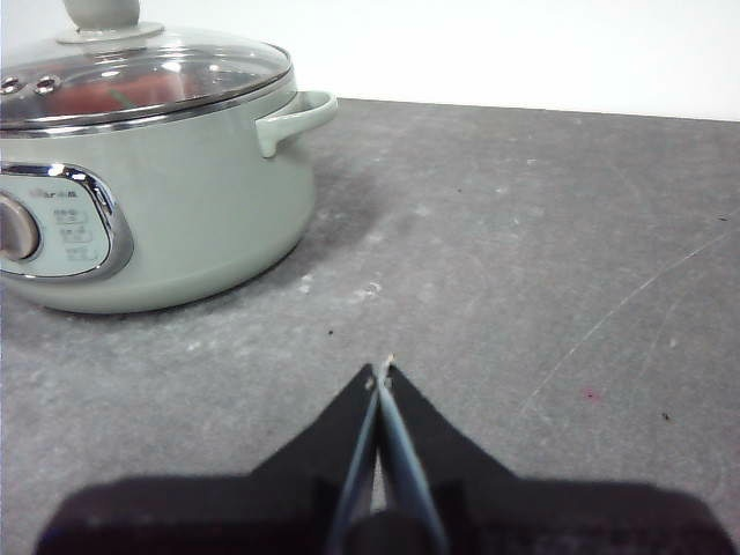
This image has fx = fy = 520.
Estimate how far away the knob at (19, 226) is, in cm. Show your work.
True span ≈ 3.4 cm
Edge pixels: (19, 202), (19, 259)
Span in pixels = 259 - 202 = 57 px
Depth = focal length × true span / span in pixels = 520 × 3.4 / 57 = 31.0 cm
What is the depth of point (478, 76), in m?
0.729
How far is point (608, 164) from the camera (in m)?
0.548
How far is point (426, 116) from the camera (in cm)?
71.6
